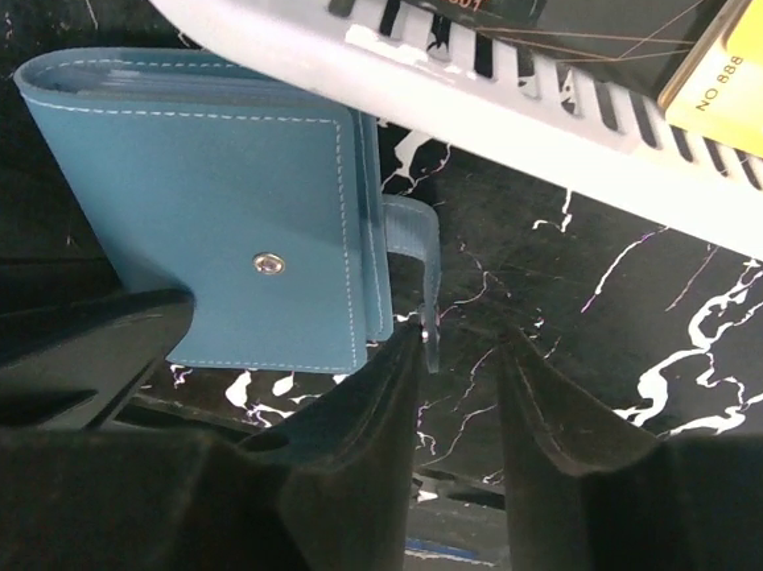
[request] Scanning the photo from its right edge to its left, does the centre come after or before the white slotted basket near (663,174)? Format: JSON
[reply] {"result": "after"}
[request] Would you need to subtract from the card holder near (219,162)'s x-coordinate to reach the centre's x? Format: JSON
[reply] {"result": "no"}
